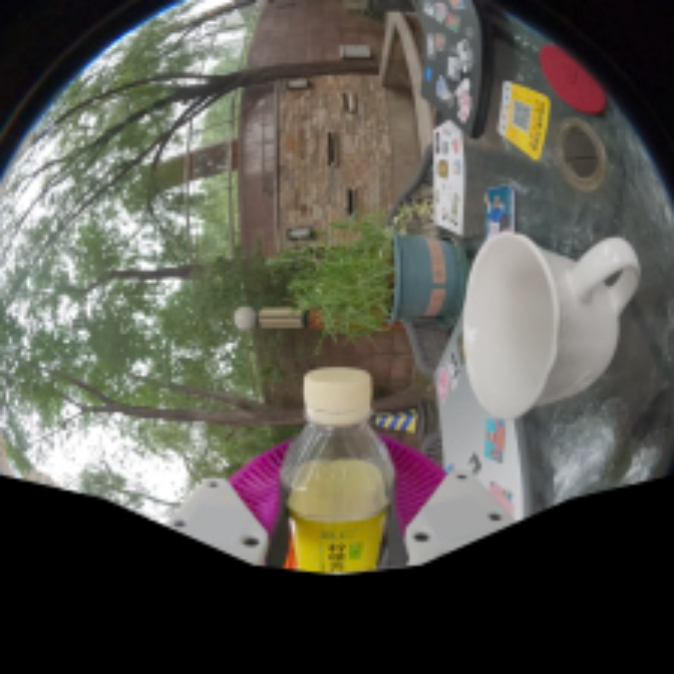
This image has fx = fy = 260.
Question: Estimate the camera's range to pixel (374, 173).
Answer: 268.9 centimeters.

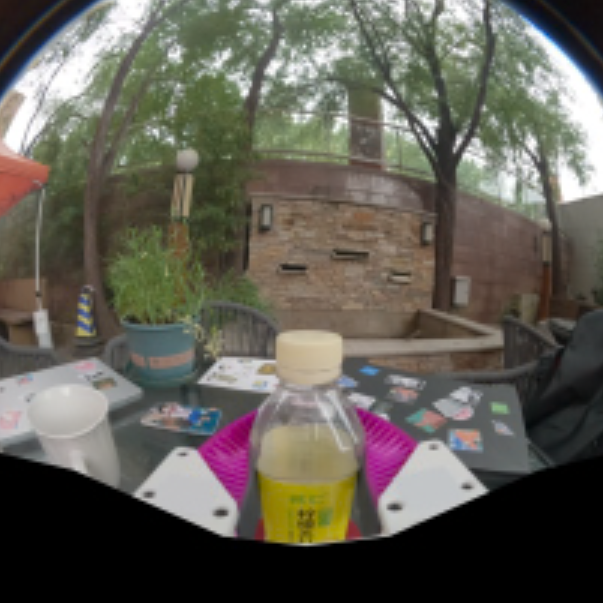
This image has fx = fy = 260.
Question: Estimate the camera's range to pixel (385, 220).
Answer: 335.0 centimeters.

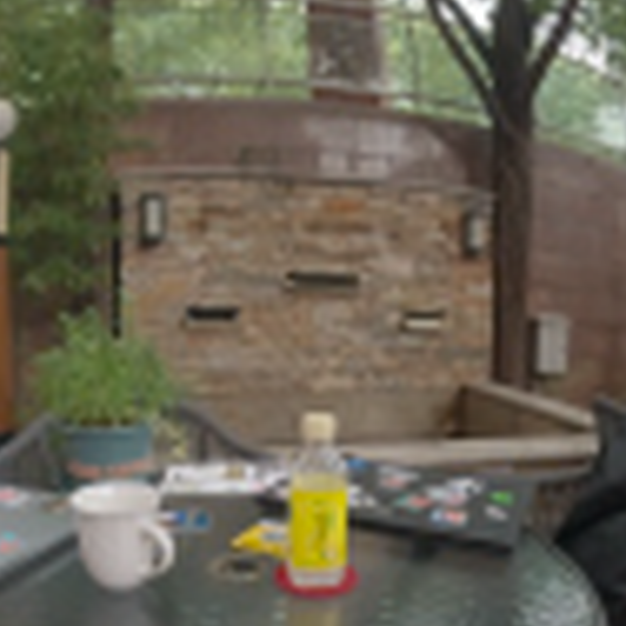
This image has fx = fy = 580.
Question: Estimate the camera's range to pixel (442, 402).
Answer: 408.7 centimeters.

